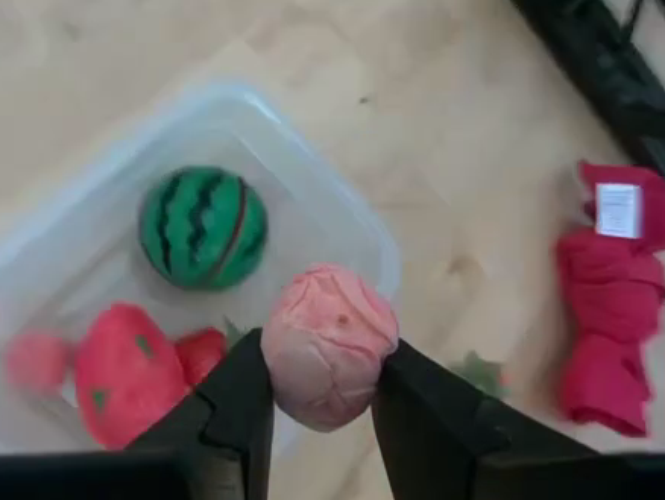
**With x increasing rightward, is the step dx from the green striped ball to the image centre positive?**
yes

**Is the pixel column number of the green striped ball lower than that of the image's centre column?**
yes

